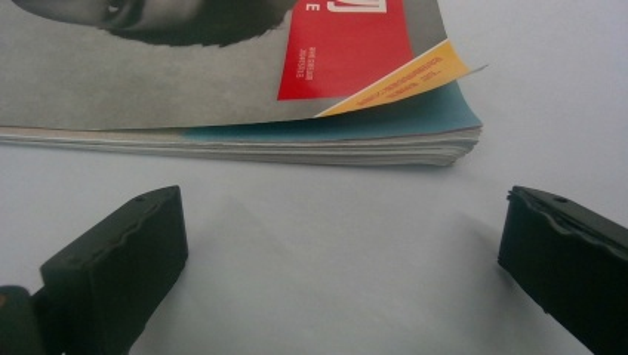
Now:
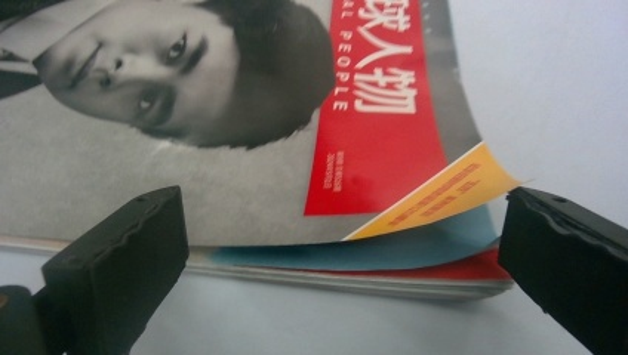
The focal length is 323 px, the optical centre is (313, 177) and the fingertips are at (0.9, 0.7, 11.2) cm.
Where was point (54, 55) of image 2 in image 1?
out of view
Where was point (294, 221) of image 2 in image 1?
[267, 104]
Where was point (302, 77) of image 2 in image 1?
out of view
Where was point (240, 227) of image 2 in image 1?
[216, 110]
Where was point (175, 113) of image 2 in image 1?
[145, 16]
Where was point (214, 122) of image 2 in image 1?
[184, 23]
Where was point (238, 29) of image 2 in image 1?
out of view
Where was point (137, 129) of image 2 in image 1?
[105, 31]
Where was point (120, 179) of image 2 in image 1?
[91, 75]
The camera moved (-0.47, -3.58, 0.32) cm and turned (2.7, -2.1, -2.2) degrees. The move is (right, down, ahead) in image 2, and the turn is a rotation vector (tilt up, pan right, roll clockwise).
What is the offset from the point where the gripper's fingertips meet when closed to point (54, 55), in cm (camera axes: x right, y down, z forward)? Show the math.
Match in image 1: out of view, so can't triangulate
Depth by eye ≈ 16.2 cm
Right of the camera = (x - centre x) × depth / focal length = (54 - 313) × 16.2 / 323 = -13.0 cm
Down from the camera = (y - centre y) × depth / focal length = (55 - 177) × 16.2 / 323 = -6.1 cm
Offset = (right, down, depth) - fingertips = (-13.0, -6.1, 16.2) - (0.9, 0.7, 11.2) = (-13.9, -6.8, 5.0) cm
Would the fingertips close on that exact spot? no
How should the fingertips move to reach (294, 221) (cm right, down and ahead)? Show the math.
Match in image 1: (267, 104)
Lens distortion: small
Corrected for the turn = (267, 104) rotated by (-2.7, 2.1, 2.2) degrees = (282, 119)
Shift in y = 119 - 221 = -102 px
Pixels from centre = 119 - 177 = -58 px
Depth = (focal length × move down - pixels from centre × move ahead) / shift = (323 × (-3.58) - (-58) × 0.32) / (-102) = (-1156.34 - (-18.56)) / (-102) = -1137.78 / (-102) = 11.2 cm
Right of the camera = (x - centre x) × depth / focal length = (294 - 313) × 11.2 / 323 = -0.7 cm
Down from the camera = (y - centre y) × depth / focal length = (221 - 177) × 11.2 / 323 = 1.5 cm
Offset = (right, down, depth) - fingertips = (-0.7, 1.5, 11.2) - (0.9, 0.7, 11.2) = (-1.6, 0.8, 0.0) cm
Would the fingertips close on that exact spot? yes
